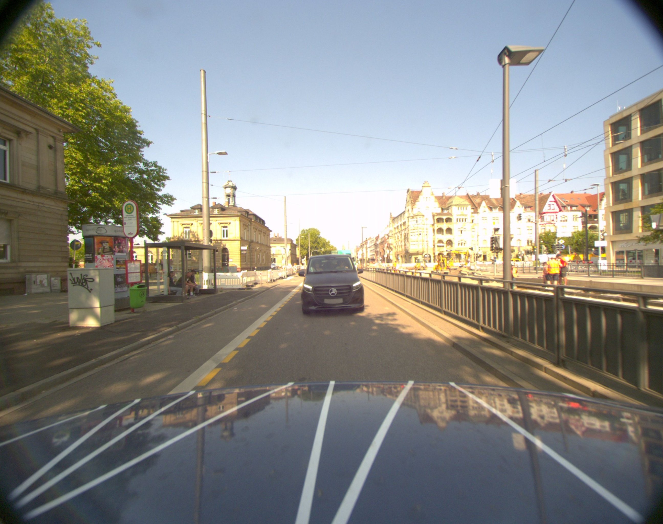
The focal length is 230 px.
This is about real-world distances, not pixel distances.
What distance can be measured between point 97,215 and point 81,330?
84.4 feet

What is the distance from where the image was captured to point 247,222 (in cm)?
4452

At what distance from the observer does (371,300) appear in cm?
975

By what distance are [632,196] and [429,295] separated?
39934 mm

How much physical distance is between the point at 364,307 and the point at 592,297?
389 inches

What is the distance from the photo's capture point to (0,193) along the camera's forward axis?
10908 millimetres

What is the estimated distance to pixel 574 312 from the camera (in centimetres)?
562

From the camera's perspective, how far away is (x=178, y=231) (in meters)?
40.8

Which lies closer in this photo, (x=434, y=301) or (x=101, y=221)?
(x=434, y=301)

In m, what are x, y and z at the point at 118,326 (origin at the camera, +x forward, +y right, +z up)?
(6.35, -5.85, -1.67)

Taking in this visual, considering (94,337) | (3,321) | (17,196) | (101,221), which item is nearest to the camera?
(94,337)

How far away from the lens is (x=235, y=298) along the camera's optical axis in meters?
11.6

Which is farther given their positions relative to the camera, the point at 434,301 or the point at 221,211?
the point at 221,211

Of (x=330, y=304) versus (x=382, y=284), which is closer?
(x=330, y=304)

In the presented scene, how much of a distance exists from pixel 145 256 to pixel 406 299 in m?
10.3

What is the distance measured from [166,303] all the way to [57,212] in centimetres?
1073

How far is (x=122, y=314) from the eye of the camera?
7679 millimetres

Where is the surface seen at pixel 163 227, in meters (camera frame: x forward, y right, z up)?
(22.66, -16.48, 3.62)

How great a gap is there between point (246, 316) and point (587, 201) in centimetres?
10768

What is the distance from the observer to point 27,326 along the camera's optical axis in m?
6.57

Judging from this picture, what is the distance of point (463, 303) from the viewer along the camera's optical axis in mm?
4643

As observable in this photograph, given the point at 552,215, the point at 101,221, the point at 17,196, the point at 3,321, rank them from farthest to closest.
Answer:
the point at 552,215 → the point at 101,221 → the point at 17,196 → the point at 3,321

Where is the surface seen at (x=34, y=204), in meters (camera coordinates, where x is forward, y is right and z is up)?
(12.15, -15.57, 3.11)
